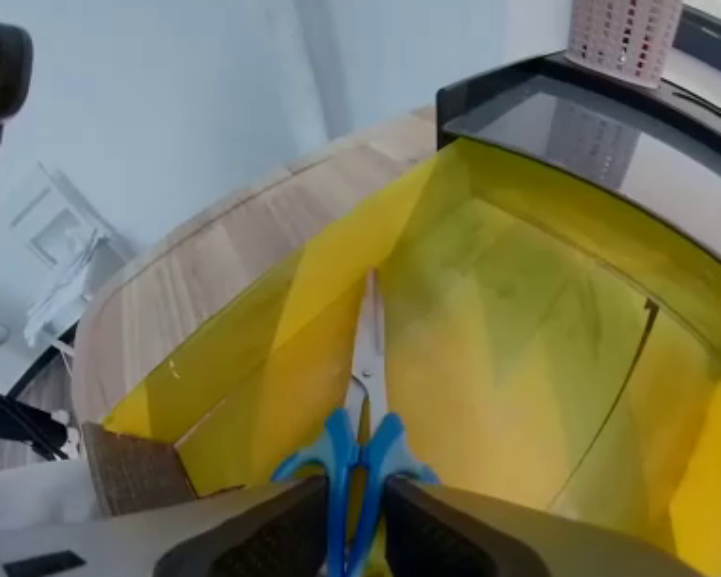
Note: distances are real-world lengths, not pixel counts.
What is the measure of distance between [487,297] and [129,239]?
67.52 inches

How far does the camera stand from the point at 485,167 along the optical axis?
0.517 feet

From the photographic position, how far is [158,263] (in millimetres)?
231

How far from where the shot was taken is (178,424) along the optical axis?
12.0 centimetres

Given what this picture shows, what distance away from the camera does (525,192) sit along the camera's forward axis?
0.496 ft

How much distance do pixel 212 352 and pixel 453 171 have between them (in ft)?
0.525

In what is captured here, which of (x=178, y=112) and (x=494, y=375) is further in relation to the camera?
(x=178, y=112)

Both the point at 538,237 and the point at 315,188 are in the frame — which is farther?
the point at 315,188

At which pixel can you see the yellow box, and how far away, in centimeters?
[561,330], 12.3 centimeters

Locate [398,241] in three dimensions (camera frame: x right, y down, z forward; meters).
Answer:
(0.022, -0.027, 0.164)

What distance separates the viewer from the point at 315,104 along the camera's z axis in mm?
987

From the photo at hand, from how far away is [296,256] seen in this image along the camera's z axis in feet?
0.402

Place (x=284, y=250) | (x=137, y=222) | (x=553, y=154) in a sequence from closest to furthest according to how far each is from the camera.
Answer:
1. (x=553, y=154)
2. (x=284, y=250)
3. (x=137, y=222)

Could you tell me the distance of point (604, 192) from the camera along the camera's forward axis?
10.1 cm

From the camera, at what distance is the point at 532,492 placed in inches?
3.36

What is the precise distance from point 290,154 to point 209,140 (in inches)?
16.89

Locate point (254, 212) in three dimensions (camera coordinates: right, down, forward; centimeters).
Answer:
(-9.1, -6.7, 24.0)

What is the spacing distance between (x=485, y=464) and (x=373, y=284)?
0.103 m
